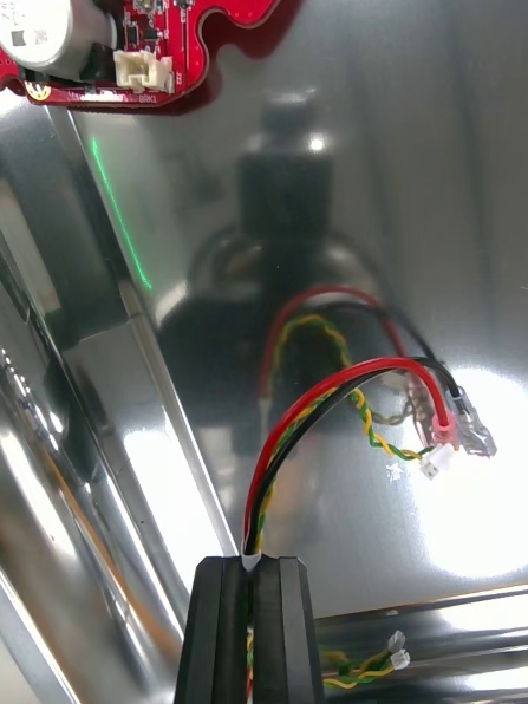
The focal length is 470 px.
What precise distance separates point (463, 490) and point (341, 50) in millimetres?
111

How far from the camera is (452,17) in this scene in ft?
0.298

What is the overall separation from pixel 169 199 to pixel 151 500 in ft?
0.273

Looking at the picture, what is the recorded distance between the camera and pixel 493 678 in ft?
0.481

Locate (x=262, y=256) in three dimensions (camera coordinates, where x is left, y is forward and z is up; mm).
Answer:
(0, 109, 22)

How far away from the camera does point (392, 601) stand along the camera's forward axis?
142mm

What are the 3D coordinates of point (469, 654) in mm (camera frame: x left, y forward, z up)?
(-65, 148, -95)

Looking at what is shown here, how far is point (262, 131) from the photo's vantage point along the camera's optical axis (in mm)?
100

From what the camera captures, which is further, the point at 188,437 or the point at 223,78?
the point at 188,437

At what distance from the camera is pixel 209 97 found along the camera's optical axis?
0.321 ft

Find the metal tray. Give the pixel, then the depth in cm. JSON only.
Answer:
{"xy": [393, 144], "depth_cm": 9.9}

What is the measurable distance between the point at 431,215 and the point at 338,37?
0.042 m

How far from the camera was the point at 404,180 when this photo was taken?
4.00 inches

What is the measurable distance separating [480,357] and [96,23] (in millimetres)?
106

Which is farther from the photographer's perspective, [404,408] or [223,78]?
[404,408]

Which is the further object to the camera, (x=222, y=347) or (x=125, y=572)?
(x=125, y=572)

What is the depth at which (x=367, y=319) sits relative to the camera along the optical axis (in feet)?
0.370

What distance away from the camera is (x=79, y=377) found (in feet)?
0.401

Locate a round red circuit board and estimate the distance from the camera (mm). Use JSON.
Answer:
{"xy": [134, 14], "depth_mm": 82}
